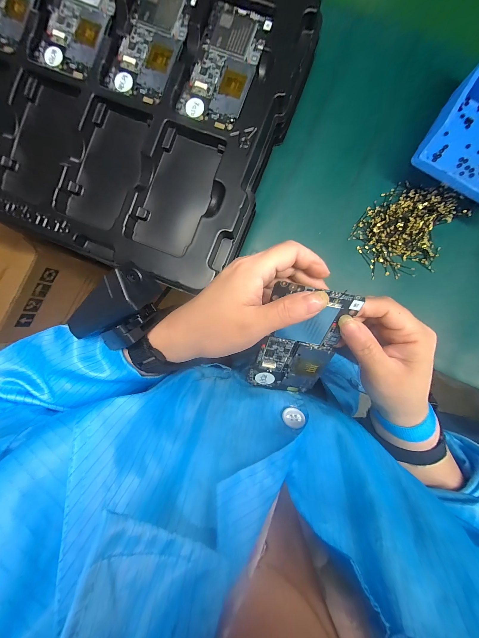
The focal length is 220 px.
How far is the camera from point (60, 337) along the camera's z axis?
0.184 metres

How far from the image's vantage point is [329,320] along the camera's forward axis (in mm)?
176

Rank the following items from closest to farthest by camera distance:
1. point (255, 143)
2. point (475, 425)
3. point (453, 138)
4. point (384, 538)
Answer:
point (384, 538)
point (255, 143)
point (453, 138)
point (475, 425)

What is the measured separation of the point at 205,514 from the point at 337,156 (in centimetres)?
37.5

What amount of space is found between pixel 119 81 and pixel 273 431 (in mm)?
394

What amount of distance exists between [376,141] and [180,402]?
0.371 meters

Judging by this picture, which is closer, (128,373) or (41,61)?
(128,373)

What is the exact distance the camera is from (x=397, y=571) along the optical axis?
132 millimetres

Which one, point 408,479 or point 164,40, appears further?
point 164,40

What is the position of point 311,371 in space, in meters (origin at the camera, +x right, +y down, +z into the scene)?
(0.069, 0.050, 0.213)

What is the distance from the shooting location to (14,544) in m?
0.093

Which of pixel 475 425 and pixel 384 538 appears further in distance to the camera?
pixel 475 425

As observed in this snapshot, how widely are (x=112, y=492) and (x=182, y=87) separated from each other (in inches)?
14.36

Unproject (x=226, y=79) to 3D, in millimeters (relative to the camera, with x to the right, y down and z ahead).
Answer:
(-14, -253, 238)

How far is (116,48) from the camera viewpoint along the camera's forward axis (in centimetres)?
24.4

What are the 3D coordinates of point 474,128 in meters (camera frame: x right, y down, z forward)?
(0.276, -0.224, 0.264)

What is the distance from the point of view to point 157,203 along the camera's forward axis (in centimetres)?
25.8

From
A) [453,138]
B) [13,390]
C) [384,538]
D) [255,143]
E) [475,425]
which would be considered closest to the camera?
[384,538]

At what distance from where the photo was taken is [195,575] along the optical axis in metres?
0.108

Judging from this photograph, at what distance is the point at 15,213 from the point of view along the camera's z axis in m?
0.247

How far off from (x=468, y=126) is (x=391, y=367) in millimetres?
322

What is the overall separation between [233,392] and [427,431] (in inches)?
6.70

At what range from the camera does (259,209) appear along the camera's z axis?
0.284 m
